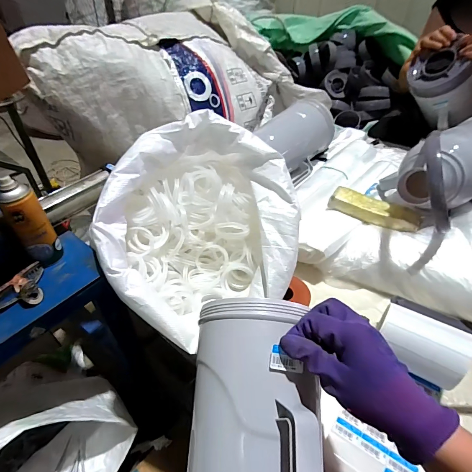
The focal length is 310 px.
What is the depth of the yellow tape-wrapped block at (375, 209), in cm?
64.3
